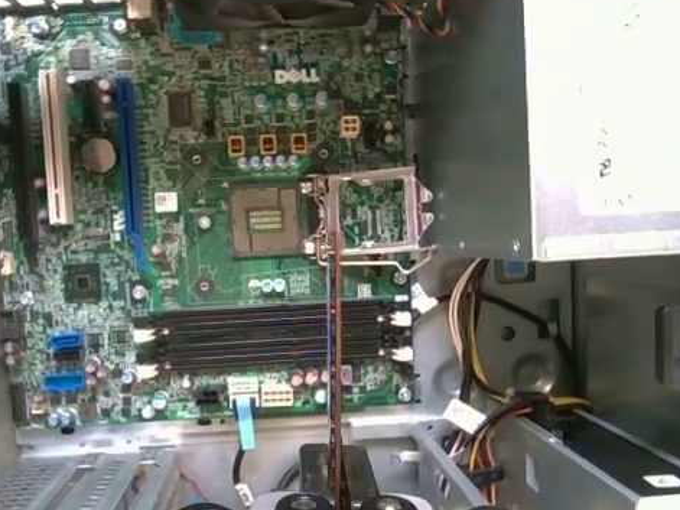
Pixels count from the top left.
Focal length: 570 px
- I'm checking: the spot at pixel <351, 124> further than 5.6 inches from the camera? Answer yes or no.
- Yes.
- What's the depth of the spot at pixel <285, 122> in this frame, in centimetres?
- Approximately 34.0 centimetres.
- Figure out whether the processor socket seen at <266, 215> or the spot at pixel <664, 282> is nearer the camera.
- The spot at pixel <664, 282>.
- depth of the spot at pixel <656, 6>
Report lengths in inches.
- Approximately 8.5 inches.
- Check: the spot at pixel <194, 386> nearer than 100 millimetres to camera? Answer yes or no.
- No.
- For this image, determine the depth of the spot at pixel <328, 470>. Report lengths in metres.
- Approximately 0.146 metres.
